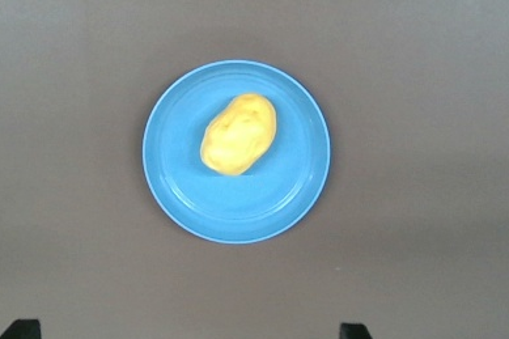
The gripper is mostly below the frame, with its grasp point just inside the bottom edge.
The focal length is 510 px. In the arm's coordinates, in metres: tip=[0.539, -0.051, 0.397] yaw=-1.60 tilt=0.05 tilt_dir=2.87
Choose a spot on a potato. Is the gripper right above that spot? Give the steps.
Potato: at (238, 132)
Spot straight below the gripper: (218, 150)
Gap right in the picture: about 0.020 m
Gap up in the picture: about 0.018 m
Picture right, in the arm's axes = (cos(yaw), sin(yaw)) = (cos(-1.60), sin(-1.60)) = (-0.029, -1.000)
Picture up, in the arm's axes = (-sin(yaw), cos(yaw)) = (1.000, -0.029)
Move = gap right * picture right + gap up * picture up = 0.020 * (-0.029, -1.000) + 0.018 * (1.000, -0.029) = (0.017, -0.021) m
Target = tip + move = (0.539, -0.051) + (0.017, -0.021) = (0.556, -0.072) m
Distance to move = sqrt(0.017^2 + (-0.021)^2) = 0.027 m
Lined up (within 0.02 m)? 0.027 >= 0.02, so no
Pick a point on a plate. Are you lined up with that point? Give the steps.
Plate: at (179, 194)
Spot straight below the gripper: (218, 150)
Gap right in the picture: about -0.045 m
Gap up in the picture: about -0.056 m
Picture right, in the arm's axes = (cos(yaw), sin(yaw)) = (cos(-1.60), sin(-1.60)) = (-0.029, -1.000)
Picture up, in the arm's axes = (-sin(yaw), cos(yaw)) = (1.000, -0.029)
Move = gap right * picture right + gap up * picture up = -0.045 * (-0.029, -1.000) + (-0.056) * (1.000, -0.029) = (-0.055, 0.047) m
Target = tip + move = (0.539, -0.051) + (-0.055, 0.047) = (0.484, -0.004) m
Distance to move = sqrt((-0.055)^2 + 0.047^2) = 0.072 m
Lined up (within 0.02 m)? 0.072 >= 0.02, so no
